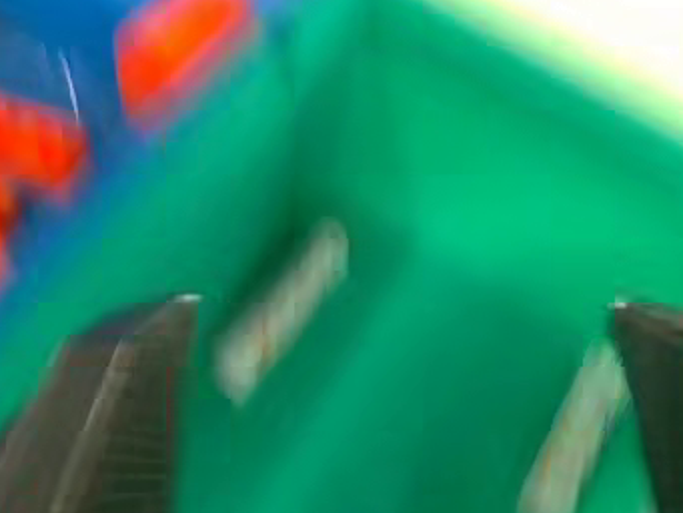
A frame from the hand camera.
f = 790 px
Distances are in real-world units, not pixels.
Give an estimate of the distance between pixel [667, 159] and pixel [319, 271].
Roughly 92mm.

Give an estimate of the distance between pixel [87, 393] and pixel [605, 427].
Roughly 164mm.

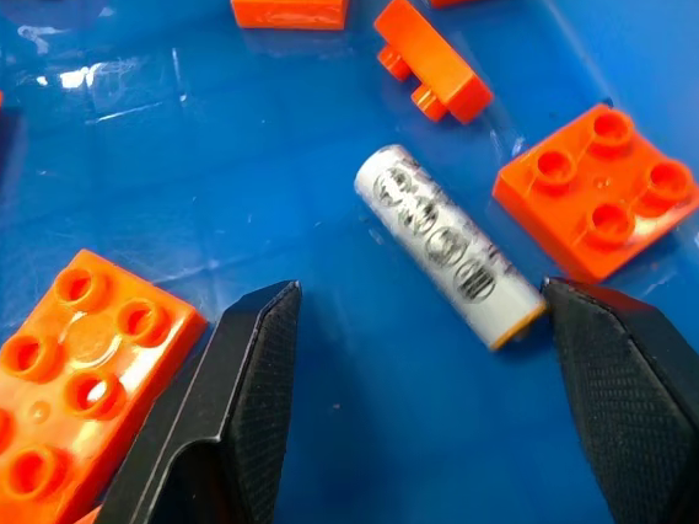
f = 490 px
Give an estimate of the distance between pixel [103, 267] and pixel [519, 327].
Roughly 85mm.

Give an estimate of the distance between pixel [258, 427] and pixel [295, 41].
Roughly 110mm.

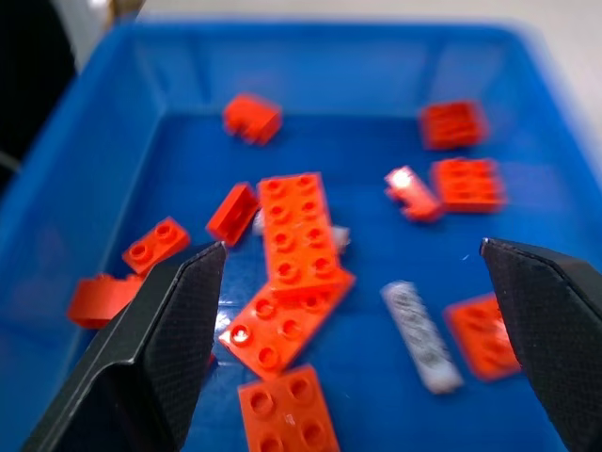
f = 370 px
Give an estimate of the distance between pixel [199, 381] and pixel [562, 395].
Roughly 72mm.

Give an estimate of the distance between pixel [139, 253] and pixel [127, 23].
Roughly 136mm.

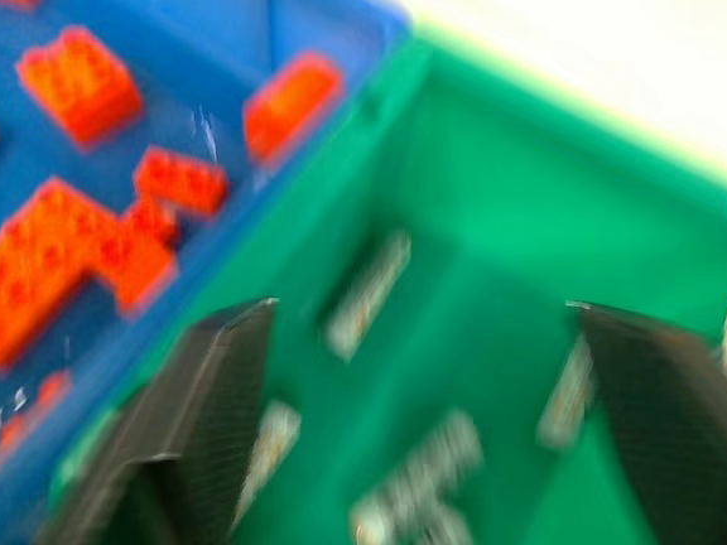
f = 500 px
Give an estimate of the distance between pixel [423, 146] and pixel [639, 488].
Roughly 129mm.

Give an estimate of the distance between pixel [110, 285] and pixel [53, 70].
Roughly 94mm.

